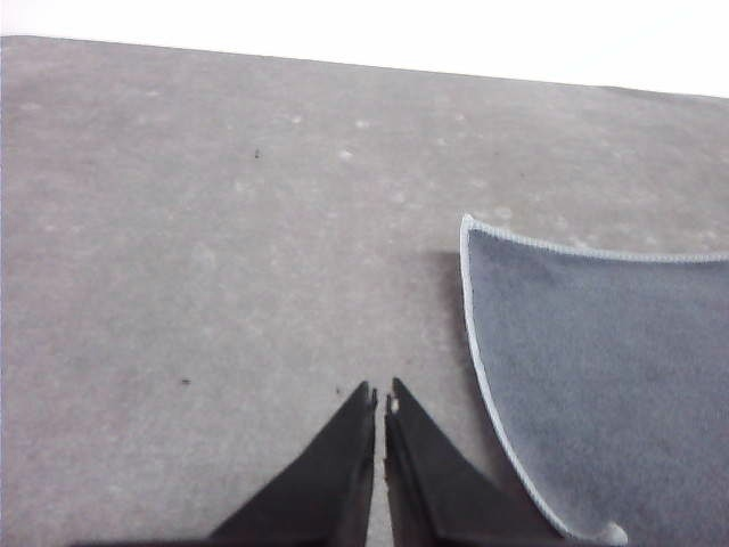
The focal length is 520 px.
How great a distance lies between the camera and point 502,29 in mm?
684

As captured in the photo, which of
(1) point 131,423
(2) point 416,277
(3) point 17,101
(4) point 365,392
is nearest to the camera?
(4) point 365,392

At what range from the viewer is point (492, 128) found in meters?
0.56

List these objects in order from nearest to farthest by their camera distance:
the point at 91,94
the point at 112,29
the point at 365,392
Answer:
the point at 365,392, the point at 91,94, the point at 112,29

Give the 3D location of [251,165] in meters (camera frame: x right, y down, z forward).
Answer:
(-0.107, -0.090, 0.435)

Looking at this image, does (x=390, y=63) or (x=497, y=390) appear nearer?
(x=497, y=390)

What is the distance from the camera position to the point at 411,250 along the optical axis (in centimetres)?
36.2

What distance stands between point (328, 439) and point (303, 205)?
1.025ft

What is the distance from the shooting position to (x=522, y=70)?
0.72m

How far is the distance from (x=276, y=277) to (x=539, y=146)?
13.60 inches

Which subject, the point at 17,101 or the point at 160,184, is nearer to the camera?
the point at 160,184

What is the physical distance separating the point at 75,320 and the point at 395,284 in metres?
0.18

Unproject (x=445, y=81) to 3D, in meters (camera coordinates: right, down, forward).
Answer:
(0.088, -0.251, 0.682)

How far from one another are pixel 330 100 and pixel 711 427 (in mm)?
472

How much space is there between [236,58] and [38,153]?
0.32 meters

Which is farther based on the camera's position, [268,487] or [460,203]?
[460,203]

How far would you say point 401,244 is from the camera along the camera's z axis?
14.41 inches

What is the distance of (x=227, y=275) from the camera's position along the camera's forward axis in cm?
31.8

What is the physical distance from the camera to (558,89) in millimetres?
709

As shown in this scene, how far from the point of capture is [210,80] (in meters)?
0.58

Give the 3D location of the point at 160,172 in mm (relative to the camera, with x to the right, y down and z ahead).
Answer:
(-171, -78, 406)

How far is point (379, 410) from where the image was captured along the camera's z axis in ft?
0.35

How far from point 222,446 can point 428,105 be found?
47.8cm
